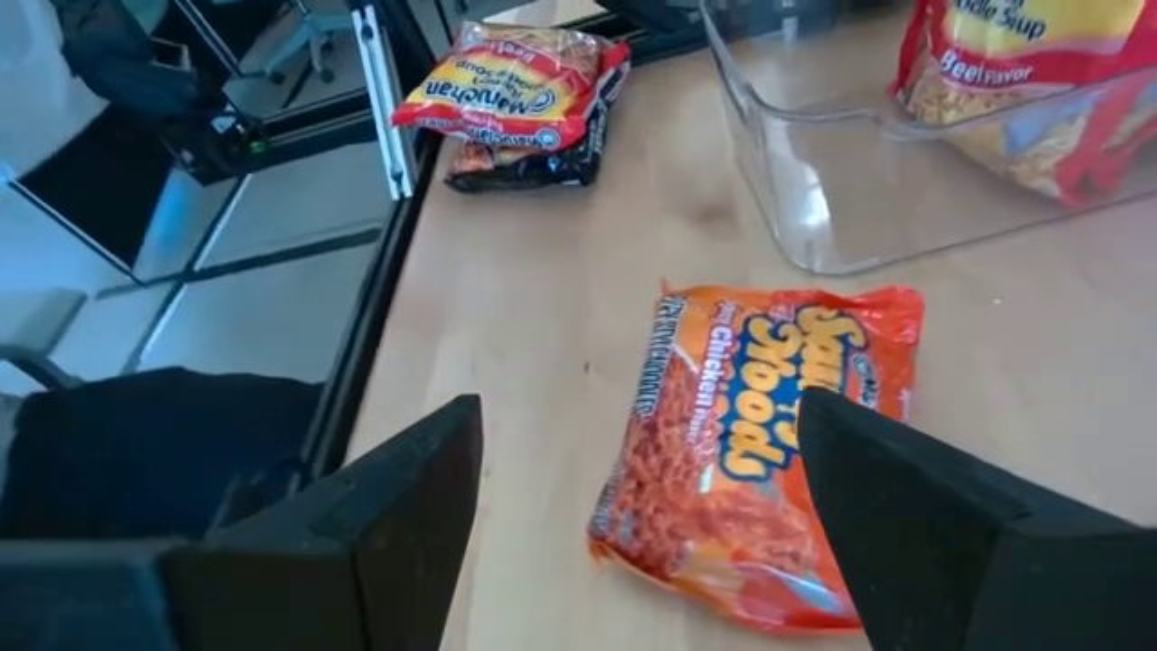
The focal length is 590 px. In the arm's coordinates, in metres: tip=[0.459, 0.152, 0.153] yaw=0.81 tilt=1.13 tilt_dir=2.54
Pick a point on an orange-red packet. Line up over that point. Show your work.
Orange-red packet: at (769, 452)
Going straight down, the gripper lands at: (735, 630)
Gap right in the picture ~ 0.025 m
Gap up in the picture ~ 0.055 m
Picture right, in the arm's axes = (cos(yaw), sin(yaw)) = (cos(0.81), sin(0.81)) = (0.689, 0.724)
Picture up, in the arm's axes = (-sin(yaw), cos(yaw)) = (-0.724, 0.689)
Move = gap right * picture right + gap up * picture up = 0.025 * (0.689, 0.724) + 0.055 * (-0.724, 0.689) = (-0.023, 0.056) m
New position = tip + move = (0.459, 0.152) + (-0.023, 0.056) = (0.436, 0.208) m
Distance to move = sqrt((-0.023)**2 + 0.056**2) = 0.061 m
Lined up before the move (within 0.02 m)? 0.061 >= 0.02, so no
